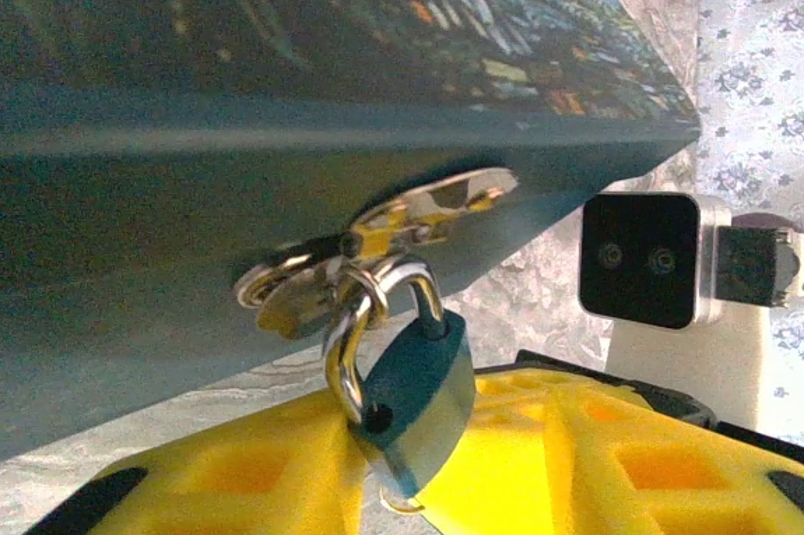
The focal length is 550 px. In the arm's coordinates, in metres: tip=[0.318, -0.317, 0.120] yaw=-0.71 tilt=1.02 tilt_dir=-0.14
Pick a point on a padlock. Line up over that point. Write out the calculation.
Padlock: at (407, 412)
Spot straight below the gripper: (162, 341)
Offset right in the picture ≈ -0.017 m (measured in the arm's xy plane; from this camera angle, the point appears right of the landing spot)
Offset up in the picture ≈ 0.006 m (measured in the arm's xy plane; from this camera angle, the point appears below the landing spot)
Picture right, in the arm's axes = (cos(yaw), sin(yaw)) = (cos(-0.71), sin(-0.71)) = (0.758, -0.652)
Picture up, in the arm's axes = (-sin(yaw), cos(yaw)) = (0.652, 0.758)
Move = offset right × picture right + offset up × picture up = -0.017 × (0.758, -0.652) + 0.006 × (0.652, 0.758) = (-0.009, 0.016) m
Target = tip + move = (0.318, -0.317) + (-0.009, 0.016) = (0.309, -0.301) m
Distance to move = √((-0.009)² + 0.016²) = 0.018 m
Already lined up (within 0.02 m)? 0.018 < 0.02, so yes
